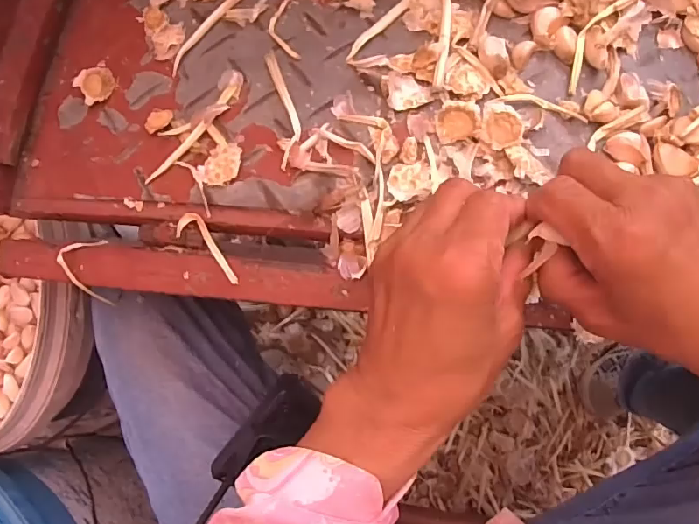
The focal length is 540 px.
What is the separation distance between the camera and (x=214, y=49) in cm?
33.4

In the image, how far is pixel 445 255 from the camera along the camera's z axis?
20.2 centimetres

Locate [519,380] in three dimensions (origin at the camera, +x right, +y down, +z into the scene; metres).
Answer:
(0.199, 0.139, 0.600)

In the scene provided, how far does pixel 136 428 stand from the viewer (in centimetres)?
37.1

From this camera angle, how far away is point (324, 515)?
21.3 cm

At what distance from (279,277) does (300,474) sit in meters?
0.121

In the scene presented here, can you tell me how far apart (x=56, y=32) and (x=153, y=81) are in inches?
3.84

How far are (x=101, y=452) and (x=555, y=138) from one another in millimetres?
627

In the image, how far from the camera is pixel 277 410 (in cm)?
26.2

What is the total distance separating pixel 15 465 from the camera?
455 mm

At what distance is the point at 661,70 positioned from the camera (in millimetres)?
310

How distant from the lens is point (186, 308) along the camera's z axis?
0.397 m

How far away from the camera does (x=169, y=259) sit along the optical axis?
31.0 centimetres

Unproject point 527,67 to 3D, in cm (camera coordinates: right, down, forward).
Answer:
(11.4, -12.9, 32.2)

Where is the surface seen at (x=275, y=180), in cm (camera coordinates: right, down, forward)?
(-4.4, -4.8, 31.0)
